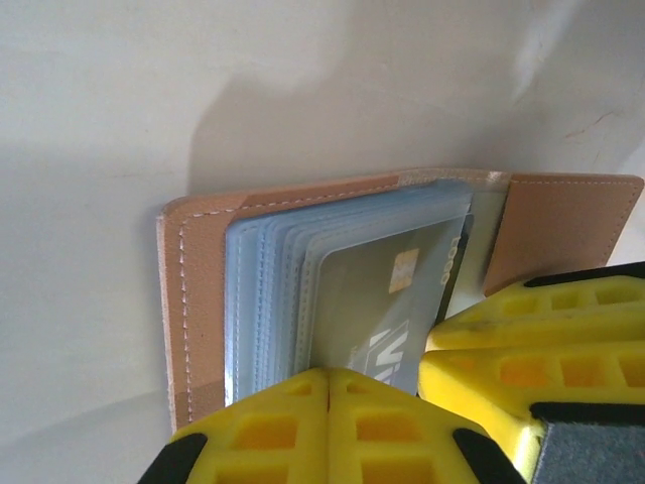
### Please determine how far apart the point at (486, 280) and the dark credit card at (388, 292) are. Don't use digits.
fifty-two millimetres

### Depth to the point at (486, 280), please. Don't use digits.
one hundred thirty-two millimetres

### By how much does the camera's distance to the point at (520, 72) exceed its distance to the point at (207, 388)? Don't use digits.
twenty-seven millimetres

### Can you tell how far the dark credit card at (388, 292) is from the camera? Don't use digits.
ninety-six millimetres

### Let me know the depth of the point at (250, 184). Don't use digits.
eighty millimetres

